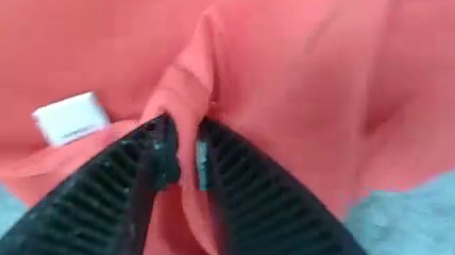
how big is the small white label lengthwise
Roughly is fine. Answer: End to end, the small white label spans about 2 cm.
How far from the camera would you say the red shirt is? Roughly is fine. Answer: The camera depth at the red shirt is 15 cm.
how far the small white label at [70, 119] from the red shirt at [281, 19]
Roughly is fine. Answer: The segment joining the small white label and the red shirt has a length of 7 cm.
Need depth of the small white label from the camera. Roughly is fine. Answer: Looking through the camera, the small white label is about 16 cm away.
